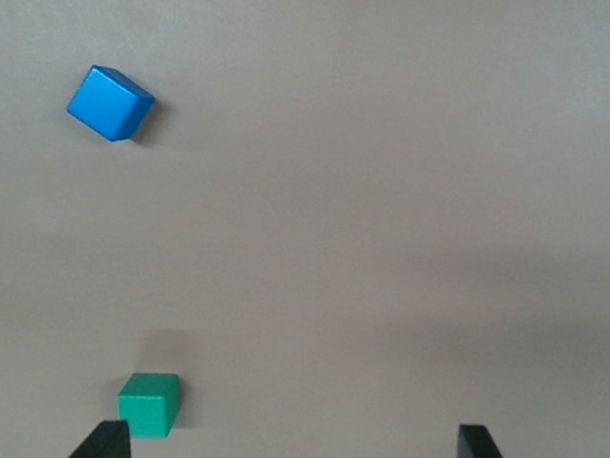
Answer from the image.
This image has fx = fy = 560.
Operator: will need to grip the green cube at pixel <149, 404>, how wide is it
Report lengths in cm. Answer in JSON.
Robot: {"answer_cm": 6.6}
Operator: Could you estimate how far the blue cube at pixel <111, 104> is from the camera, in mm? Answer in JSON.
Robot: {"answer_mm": 494}
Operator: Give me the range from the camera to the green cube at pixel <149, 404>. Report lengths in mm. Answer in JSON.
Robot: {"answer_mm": 570}
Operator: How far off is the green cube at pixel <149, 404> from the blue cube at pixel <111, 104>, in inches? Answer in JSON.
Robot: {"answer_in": 11.9}
